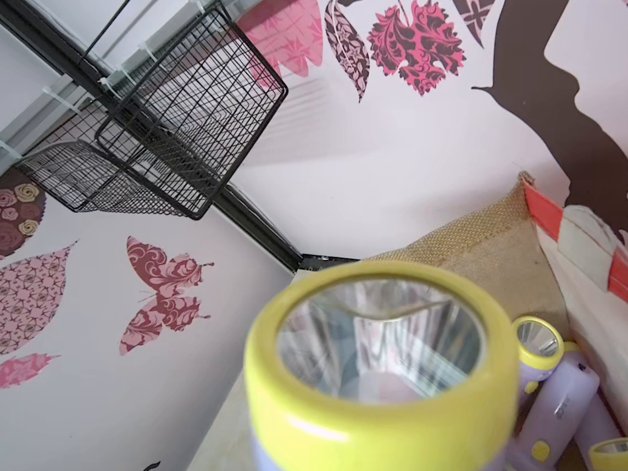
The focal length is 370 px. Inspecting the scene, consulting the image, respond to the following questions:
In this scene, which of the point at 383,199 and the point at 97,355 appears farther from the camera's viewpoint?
the point at 97,355

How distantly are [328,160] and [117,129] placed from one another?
32.7cm

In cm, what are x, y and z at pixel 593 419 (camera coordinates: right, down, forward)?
(24.2, 15.0, 28.1)

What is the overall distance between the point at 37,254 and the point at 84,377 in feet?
0.599

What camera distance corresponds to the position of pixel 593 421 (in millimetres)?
281

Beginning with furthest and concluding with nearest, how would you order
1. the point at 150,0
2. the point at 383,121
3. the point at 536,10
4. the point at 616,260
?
the point at 150,0 > the point at 383,121 > the point at 536,10 > the point at 616,260

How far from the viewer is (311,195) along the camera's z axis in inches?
23.75

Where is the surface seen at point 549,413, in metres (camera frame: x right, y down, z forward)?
(0.205, 0.145, 0.289)

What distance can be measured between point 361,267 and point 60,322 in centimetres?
65.2

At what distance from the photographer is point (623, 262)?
16.3 cm

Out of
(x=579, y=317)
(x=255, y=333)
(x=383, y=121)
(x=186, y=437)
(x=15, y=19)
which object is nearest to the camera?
(x=255, y=333)

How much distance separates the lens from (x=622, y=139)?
263 mm

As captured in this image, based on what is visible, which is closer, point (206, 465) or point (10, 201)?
point (10, 201)

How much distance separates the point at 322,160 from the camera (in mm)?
512

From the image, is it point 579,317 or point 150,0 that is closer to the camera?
point 579,317

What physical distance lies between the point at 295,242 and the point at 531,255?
566 millimetres

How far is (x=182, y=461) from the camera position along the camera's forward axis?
711 millimetres

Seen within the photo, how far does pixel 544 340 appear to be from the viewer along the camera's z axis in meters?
0.292

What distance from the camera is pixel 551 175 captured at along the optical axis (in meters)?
0.325

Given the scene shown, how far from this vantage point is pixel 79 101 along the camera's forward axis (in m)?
0.575

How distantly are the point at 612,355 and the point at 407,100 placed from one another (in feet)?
0.904

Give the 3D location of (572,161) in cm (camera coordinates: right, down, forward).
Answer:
(24.0, -6.5, 30.3)

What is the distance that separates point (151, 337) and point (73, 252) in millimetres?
170
